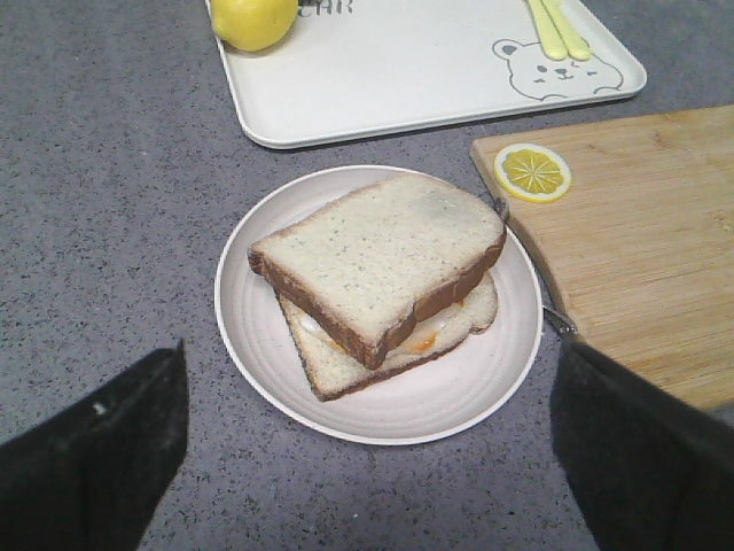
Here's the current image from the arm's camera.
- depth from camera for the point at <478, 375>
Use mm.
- ~333 mm
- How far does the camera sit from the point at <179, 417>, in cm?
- ~9.6 cm
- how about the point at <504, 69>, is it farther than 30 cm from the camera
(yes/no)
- yes
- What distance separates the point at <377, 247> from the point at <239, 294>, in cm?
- ~9.1 cm
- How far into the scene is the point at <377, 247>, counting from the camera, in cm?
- ~32.8 cm
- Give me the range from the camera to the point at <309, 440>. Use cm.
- ~30.8 cm
